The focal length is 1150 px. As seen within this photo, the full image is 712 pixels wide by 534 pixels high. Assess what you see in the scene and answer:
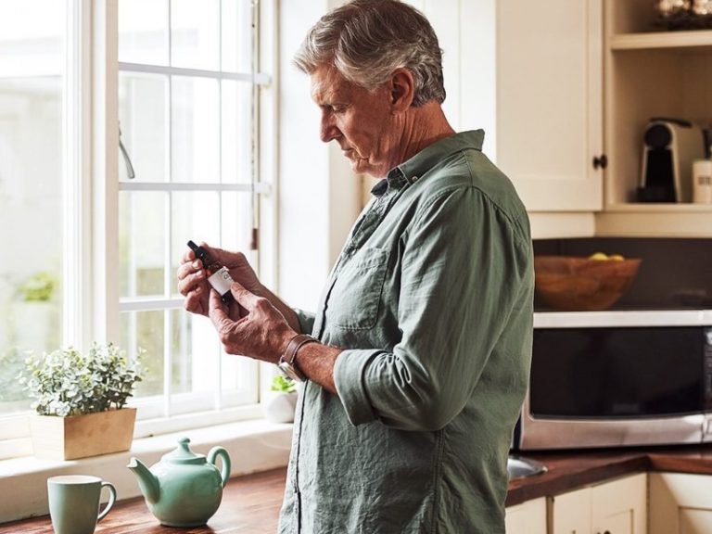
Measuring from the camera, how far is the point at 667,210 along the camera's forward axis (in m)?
3.00

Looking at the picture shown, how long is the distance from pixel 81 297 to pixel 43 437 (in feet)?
1.08

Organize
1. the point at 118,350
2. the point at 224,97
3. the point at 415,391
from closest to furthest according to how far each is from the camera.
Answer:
1. the point at 415,391
2. the point at 118,350
3. the point at 224,97

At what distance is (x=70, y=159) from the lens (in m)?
2.40

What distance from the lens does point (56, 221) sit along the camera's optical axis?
240 cm

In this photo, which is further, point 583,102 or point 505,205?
point 583,102

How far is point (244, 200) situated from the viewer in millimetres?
2801

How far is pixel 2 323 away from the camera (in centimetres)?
233

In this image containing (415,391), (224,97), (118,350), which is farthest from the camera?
(224,97)

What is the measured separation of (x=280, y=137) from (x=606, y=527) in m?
1.19

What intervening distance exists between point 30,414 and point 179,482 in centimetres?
46

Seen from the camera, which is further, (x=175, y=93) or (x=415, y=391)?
(x=175, y=93)

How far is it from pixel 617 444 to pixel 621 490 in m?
0.14

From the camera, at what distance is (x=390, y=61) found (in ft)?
4.99

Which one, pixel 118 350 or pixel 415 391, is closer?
pixel 415 391

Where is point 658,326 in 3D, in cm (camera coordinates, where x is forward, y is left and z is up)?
(271, -72, -14)

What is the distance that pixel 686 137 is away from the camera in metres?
3.16

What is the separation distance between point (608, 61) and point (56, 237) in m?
1.48

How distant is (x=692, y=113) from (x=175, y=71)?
163 cm

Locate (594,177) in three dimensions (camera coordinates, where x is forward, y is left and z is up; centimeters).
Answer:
(296, -62, 23)

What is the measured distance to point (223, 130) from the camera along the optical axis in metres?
2.77

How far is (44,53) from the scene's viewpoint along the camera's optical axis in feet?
7.78

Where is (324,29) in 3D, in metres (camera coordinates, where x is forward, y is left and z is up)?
(1.55, 0.04, 0.32)
